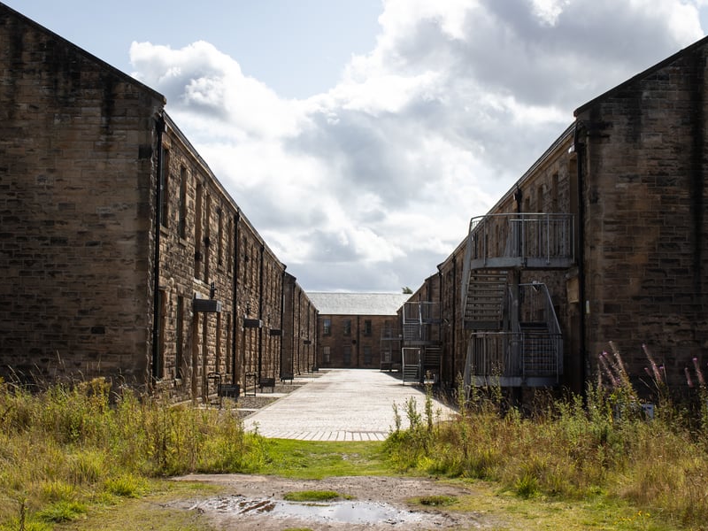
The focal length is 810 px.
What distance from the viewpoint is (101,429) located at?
10081 mm

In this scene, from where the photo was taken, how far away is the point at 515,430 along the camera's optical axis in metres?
10.3

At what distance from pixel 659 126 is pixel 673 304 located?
12.0 ft

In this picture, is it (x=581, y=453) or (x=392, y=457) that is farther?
(x=392, y=457)

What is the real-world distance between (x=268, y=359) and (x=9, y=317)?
2351 cm

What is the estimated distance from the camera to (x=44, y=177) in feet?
53.2

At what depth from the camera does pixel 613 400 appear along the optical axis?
1054 cm

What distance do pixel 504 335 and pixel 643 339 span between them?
275 cm

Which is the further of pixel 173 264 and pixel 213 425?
pixel 173 264

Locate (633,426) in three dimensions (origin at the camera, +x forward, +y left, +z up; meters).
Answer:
(9.72, -3.31, -1.90)

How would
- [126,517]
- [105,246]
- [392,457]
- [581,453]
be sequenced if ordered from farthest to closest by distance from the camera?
1. [105,246]
2. [392,457]
3. [581,453]
4. [126,517]

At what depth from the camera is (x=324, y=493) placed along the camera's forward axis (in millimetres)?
8371

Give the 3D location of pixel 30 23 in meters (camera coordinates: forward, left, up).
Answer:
(16.39, 6.56, 4.91)

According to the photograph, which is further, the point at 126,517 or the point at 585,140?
the point at 585,140

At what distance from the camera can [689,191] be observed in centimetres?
1659

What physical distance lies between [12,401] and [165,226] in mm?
7432

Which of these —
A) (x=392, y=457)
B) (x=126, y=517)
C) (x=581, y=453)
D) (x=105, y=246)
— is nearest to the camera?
(x=126, y=517)

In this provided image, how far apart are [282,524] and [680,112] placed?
13359 mm

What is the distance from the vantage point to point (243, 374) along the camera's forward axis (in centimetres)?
3019

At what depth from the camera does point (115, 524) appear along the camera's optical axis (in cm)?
688

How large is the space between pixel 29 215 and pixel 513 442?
1088 centimetres

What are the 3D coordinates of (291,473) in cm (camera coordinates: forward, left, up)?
(994, 76, -255)

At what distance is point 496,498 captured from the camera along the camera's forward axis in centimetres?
829
